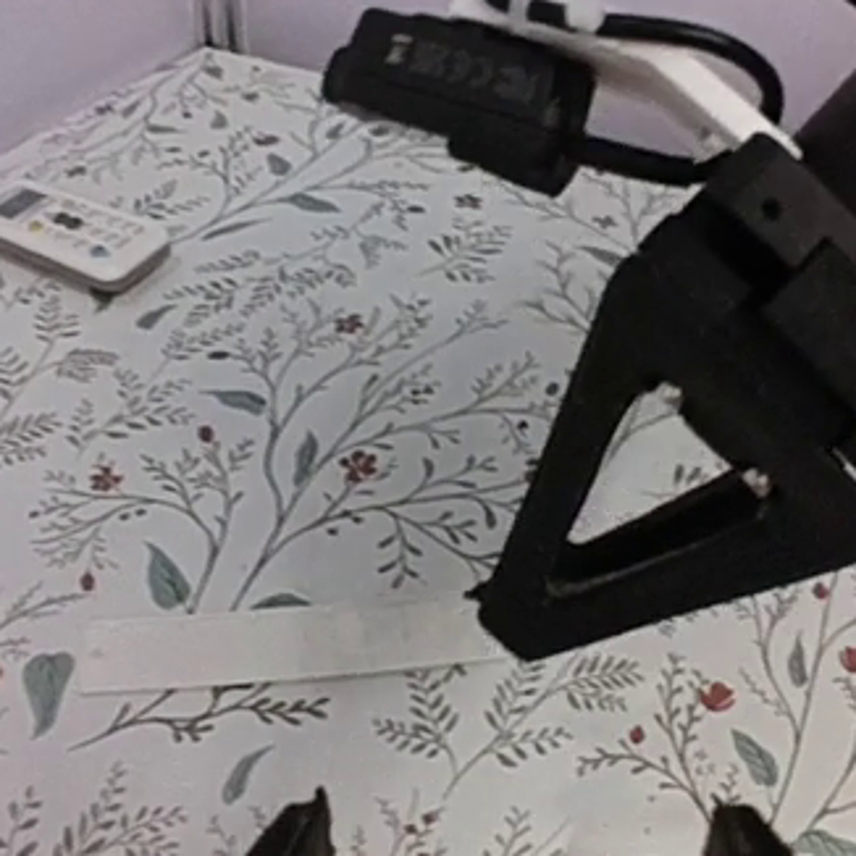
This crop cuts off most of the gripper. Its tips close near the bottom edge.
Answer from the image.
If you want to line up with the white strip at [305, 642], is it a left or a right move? left
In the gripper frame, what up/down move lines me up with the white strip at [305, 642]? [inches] down 4.5 in
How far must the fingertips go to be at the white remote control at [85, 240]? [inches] ~16.4 in
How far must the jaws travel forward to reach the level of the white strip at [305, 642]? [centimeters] ~16.4 cm
